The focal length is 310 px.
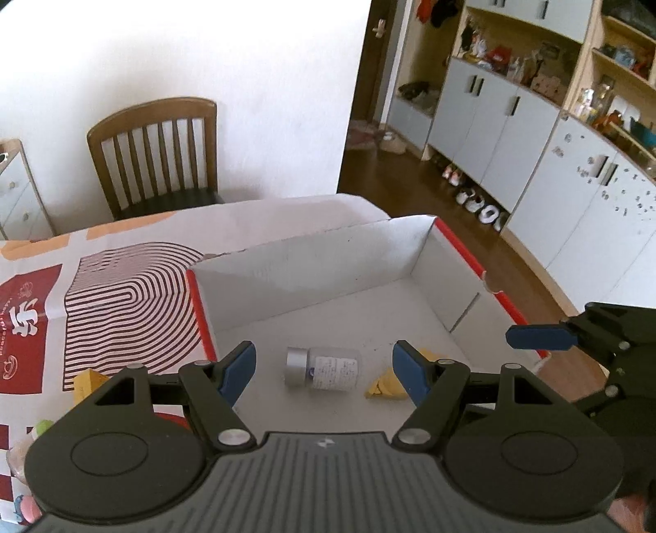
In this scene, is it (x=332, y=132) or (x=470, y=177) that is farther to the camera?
(x=470, y=177)

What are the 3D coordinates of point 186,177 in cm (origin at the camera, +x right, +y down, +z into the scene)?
(-51.5, -35.7, 103.0)

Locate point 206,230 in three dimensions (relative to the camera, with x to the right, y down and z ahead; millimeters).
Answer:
(-177, -64, 434)

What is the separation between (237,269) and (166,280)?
142mm

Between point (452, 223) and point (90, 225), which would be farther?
point (452, 223)

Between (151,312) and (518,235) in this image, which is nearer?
(151,312)

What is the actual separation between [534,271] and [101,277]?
2094 millimetres

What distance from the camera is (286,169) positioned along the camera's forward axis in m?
1.213

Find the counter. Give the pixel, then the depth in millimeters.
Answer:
(123,288), 332 millimeters

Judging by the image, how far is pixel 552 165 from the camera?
1336mm

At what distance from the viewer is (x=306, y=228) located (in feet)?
1.528

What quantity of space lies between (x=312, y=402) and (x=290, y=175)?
1.103 metres

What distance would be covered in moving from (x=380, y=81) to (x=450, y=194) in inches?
53.62

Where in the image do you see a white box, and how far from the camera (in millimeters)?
(328, 262), 325 millimeters

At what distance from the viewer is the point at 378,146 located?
2506mm

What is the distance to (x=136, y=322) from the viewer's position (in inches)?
12.28

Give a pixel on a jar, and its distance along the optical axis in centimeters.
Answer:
[322, 367], 27.7 centimeters

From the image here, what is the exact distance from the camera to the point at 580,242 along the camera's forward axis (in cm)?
128.1

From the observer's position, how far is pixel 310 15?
0.760m

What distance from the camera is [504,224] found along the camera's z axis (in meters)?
1.808
